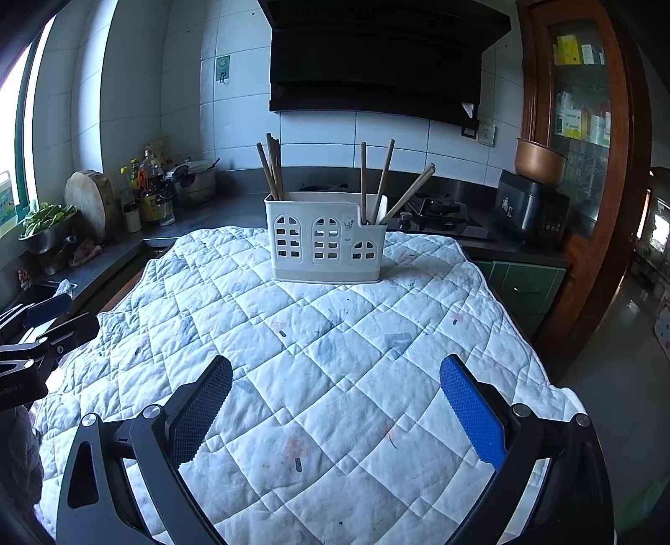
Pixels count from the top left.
<question>Which sits in front relative to the camera, the spot at [437, 184] or the spot at [209, 294]?</question>
<answer>the spot at [209, 294]</answer>
<question>Hey, which is nearer the camera, the spot at [344, 147] or the spot at [246, 376]?</question>
<answer>the spot at [246, 376]</answer>
<question>Please estimate how far the spot at [246, 376] lies from the spot at [374, 126].</question>
<answer>108.4cm</answer>
<question>Depth reading at the spot at [374, 126]?</question>
<answer>95.8cm</answer>
<question>What depth would a depth sensor at the camera report for the spot at [253, 384]?</question>
<answer>26.9cm</answer>
<question>I want to know how far the spot at [176, 232] is from the spot at [344, 147].</question>
<answer>77.1cm</answer>
